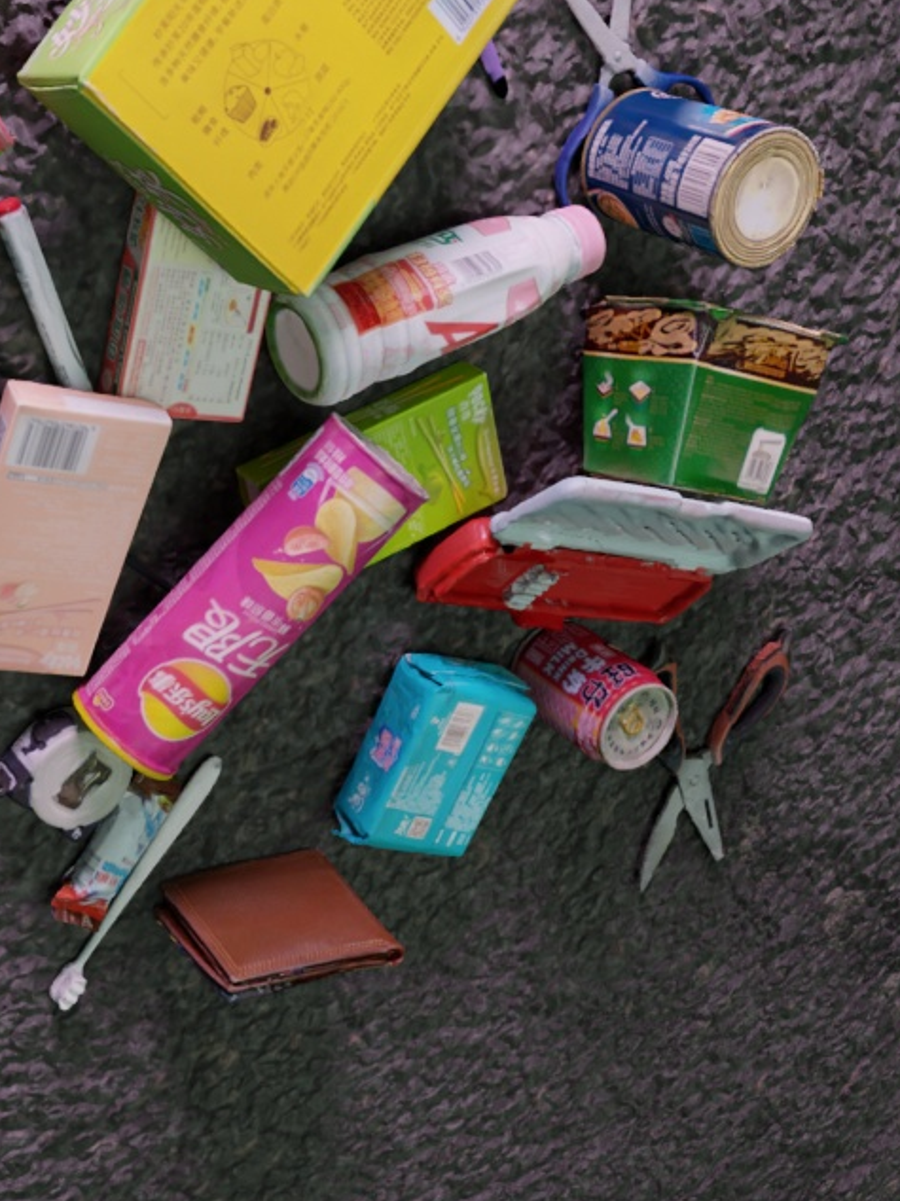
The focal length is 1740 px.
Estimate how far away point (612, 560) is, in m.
1.021
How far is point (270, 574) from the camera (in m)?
0.895
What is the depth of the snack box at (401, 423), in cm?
99.4
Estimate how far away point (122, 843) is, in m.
1.001
